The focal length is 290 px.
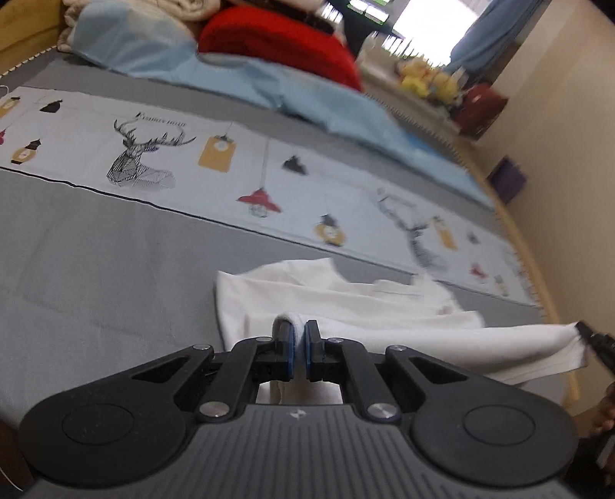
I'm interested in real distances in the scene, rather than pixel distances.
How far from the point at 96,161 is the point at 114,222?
153 mm

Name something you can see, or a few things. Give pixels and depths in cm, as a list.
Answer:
- printed strip (192, 154): 49.5 cm
- bedspread (115, 269): 31.2 cm
- white garment (346, 307): 41.3 cm

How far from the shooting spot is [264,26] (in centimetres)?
61.2

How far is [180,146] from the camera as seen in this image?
0.50m

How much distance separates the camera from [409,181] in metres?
0.83

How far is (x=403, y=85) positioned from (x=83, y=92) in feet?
4.67

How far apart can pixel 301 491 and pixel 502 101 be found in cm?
181.3

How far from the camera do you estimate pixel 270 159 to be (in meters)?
0.59

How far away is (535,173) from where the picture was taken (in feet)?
3.84

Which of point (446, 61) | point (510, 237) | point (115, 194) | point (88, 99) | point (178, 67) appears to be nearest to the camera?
point (115, 194)

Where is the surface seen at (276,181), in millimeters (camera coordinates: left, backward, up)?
(50, -548, 150)

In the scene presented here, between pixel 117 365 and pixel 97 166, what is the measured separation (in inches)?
13.31

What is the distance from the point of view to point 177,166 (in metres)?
0.46

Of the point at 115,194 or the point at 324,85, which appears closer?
the point at 115,194

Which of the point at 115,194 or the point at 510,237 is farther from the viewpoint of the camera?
the point at 510,237

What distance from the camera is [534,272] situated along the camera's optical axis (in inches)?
33.53

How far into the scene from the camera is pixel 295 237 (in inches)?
18.92

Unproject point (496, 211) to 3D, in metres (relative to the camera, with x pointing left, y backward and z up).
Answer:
(-0.884, -1.070, 0.213)
